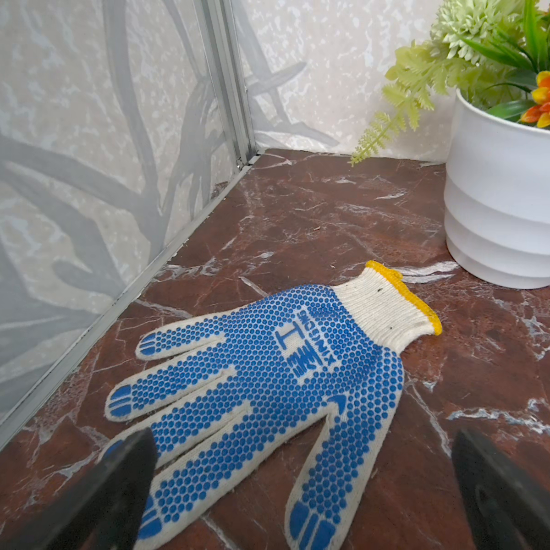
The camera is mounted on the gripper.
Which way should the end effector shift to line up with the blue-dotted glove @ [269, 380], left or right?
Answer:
Left
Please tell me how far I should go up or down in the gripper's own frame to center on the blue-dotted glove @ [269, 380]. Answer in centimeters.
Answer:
5.8 centimeters down
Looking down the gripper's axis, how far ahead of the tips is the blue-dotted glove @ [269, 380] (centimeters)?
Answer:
Approx. 8.4 centimeters
